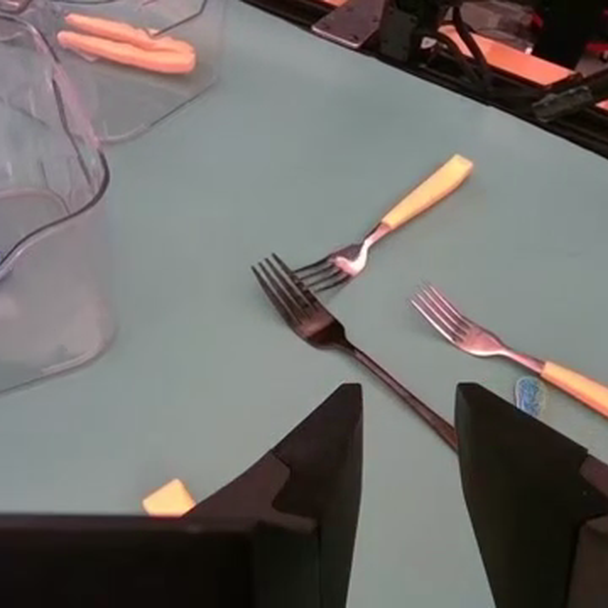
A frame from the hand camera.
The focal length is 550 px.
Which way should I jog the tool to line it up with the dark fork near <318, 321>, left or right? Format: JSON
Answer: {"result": "left"}
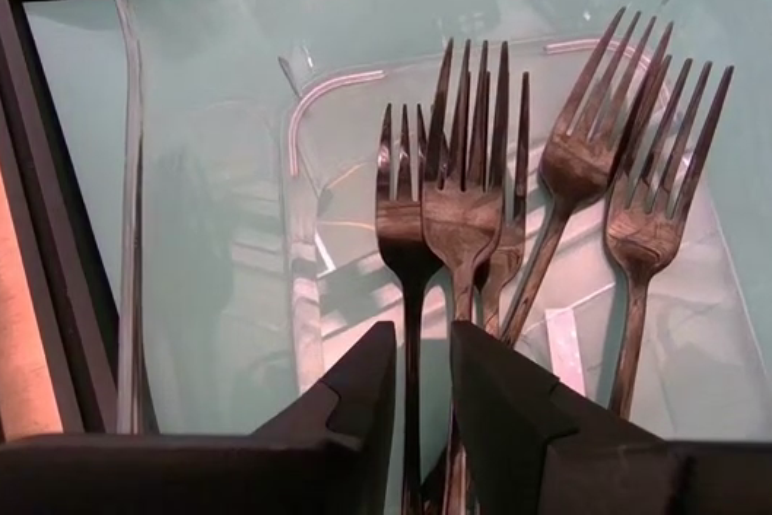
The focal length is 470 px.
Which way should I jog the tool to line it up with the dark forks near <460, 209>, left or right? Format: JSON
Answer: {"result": "right"}
